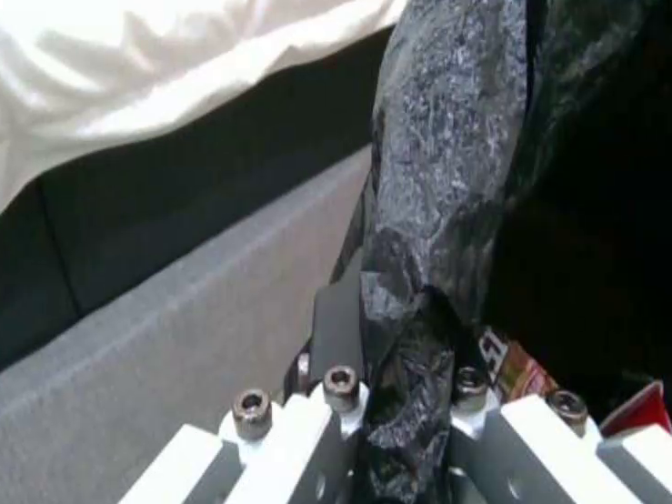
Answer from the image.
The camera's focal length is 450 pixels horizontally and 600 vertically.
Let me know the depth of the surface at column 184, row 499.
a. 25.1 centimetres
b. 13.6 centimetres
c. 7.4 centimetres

c. 7.4 centimetres

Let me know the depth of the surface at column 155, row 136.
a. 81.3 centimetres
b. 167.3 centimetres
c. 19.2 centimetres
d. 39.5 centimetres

d. 39.5 centimetres

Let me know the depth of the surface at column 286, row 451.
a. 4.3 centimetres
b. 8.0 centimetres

b. 8.0 centimetres

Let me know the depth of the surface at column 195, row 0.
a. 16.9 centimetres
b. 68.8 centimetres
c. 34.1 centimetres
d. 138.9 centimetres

c. 34.1 centimetres

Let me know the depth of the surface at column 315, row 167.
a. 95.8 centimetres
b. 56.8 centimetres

b. 56.8 centimetres

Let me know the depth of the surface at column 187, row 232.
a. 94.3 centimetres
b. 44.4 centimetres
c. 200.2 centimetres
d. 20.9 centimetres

b. 44.4 centimetres

